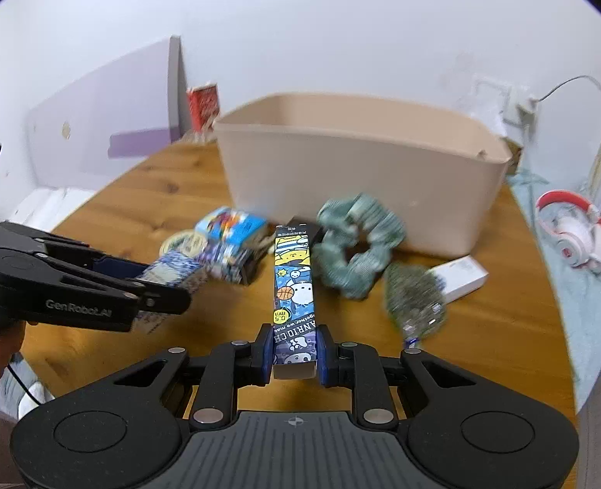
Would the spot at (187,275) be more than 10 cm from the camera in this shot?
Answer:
Yes.
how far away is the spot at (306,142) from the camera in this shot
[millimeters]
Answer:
Roughly 222 mm.
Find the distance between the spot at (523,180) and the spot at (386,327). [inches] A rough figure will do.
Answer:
It's about 21 in.
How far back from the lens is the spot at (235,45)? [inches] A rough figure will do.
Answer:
24 in or so.
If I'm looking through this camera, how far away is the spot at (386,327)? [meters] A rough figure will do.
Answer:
Close to 0.21 m.
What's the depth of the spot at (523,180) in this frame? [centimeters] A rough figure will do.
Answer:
Roughly 48 cm from the viewpoint.
